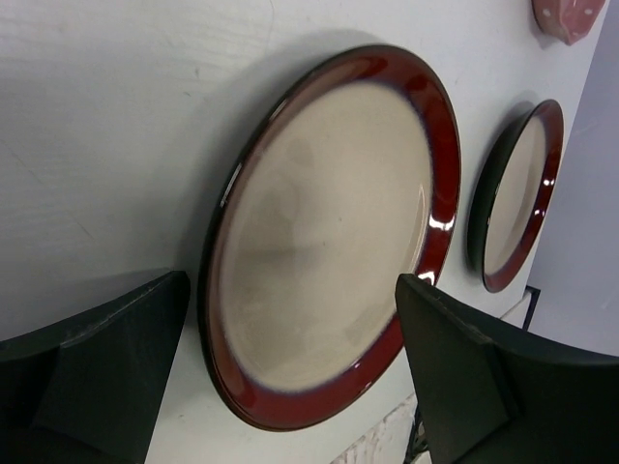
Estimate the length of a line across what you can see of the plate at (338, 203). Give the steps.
Real size ≈ 19.0 cm
Edges: (237, 414), (419, 59)
Size in the image = √((419 − 237)² + (414 − 59)²) = 399 px
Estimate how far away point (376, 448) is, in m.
0.346
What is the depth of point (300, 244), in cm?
19.4
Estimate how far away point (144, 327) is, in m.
0.111
